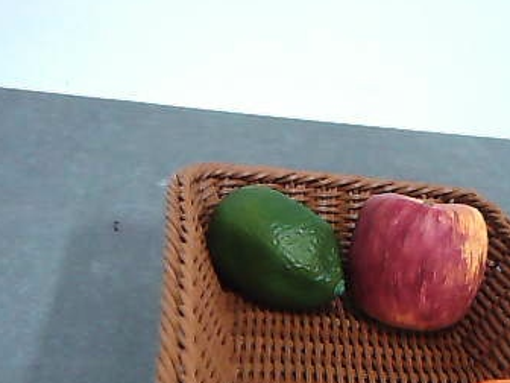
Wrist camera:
(1) If a pan meant to centre the dark red apple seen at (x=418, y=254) went the wrong way, which edge of the view would the dark red apple drift toward, right or left?
Solution: right
(2) Is it true that the dark red apple is anywhere but the left half of the image?
Solution: yes
